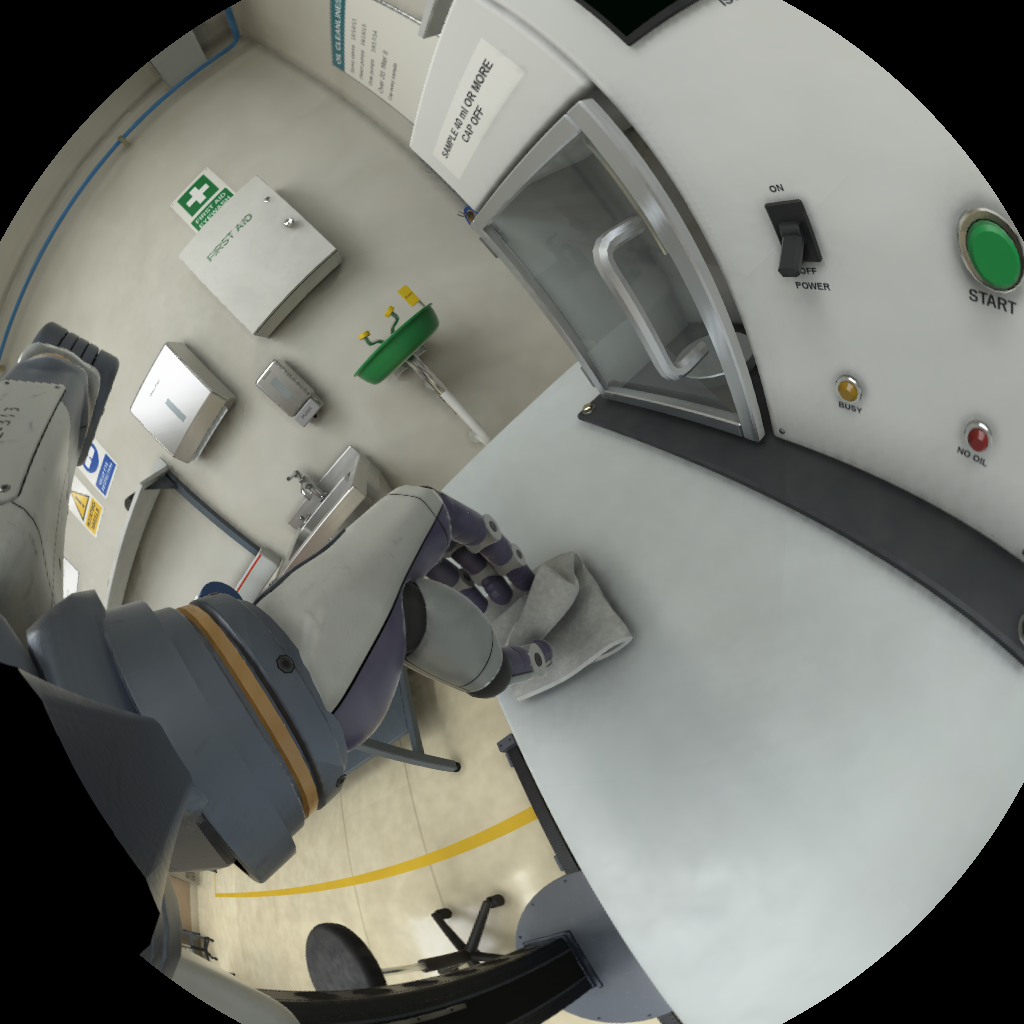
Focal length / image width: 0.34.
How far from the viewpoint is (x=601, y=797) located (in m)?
0.13

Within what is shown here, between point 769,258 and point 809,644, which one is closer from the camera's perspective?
point 769,258

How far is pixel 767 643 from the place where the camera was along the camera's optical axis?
12.6 cm

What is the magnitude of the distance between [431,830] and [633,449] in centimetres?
148.7

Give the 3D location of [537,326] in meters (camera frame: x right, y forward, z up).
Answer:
(0.097, 1.197, 0.705)

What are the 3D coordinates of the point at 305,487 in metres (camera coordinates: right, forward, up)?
(-0.689, 1.024, 0.082)

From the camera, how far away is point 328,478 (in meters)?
1.14

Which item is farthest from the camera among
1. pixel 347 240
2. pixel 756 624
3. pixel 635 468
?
pixel 347 240

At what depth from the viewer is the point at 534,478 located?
34.8cm

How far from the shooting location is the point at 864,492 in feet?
0.38

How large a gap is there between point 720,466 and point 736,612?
0.10 m

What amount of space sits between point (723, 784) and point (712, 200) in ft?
0.81

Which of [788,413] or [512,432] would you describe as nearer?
[788,413]

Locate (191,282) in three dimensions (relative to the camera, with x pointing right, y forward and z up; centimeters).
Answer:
(-112.3, 65.3, 80.4)

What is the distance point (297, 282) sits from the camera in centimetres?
73.6

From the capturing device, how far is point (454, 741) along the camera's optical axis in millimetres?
1176

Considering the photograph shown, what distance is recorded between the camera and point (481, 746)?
1.09m

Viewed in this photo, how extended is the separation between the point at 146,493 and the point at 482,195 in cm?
140.5

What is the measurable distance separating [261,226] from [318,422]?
72.3 centimetres

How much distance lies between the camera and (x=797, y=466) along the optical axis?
0.16 meters

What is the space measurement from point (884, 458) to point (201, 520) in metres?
1.68

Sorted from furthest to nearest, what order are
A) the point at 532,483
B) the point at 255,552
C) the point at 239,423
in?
1. the point at 255,552
2. the point at 239,423
3. the point at 532,483

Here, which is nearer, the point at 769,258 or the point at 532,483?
the point at 769,258
